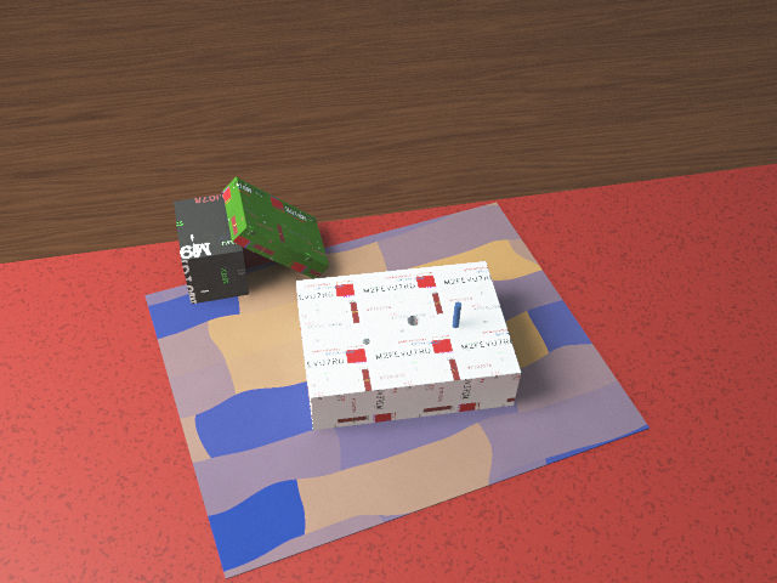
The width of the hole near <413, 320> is 1.0cm.
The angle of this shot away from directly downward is 41 deg.
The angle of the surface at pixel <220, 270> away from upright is 0 deg.
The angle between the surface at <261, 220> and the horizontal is 43 deg.
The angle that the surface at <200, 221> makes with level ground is 0 deg.
